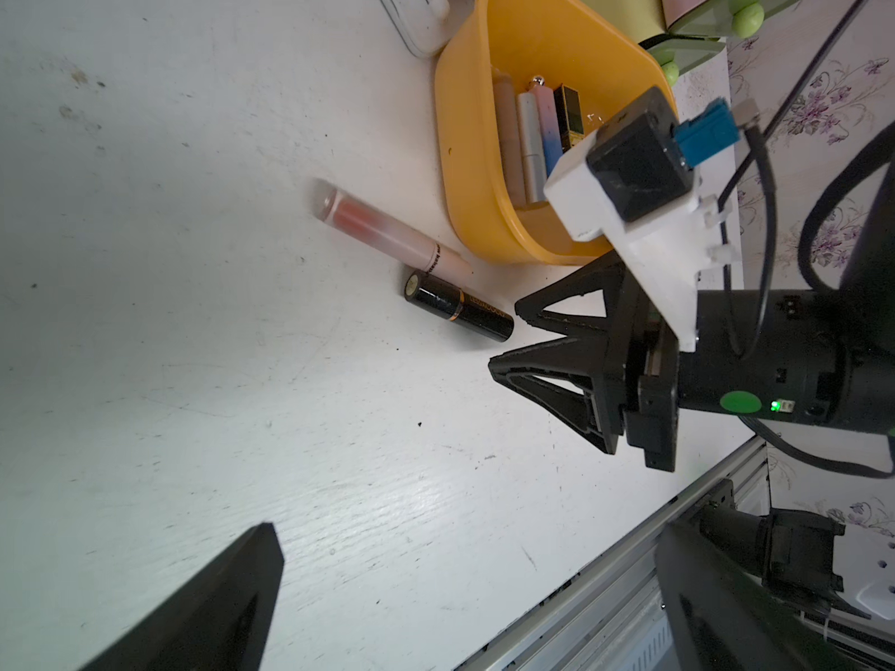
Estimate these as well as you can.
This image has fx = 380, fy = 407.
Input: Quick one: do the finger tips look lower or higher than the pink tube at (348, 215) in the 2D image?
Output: Lower
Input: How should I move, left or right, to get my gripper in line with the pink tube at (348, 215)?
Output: Left
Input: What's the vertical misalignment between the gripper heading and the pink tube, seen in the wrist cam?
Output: 5.0 centimetres up
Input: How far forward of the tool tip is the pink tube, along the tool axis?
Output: Approximately 13.7 centimetres
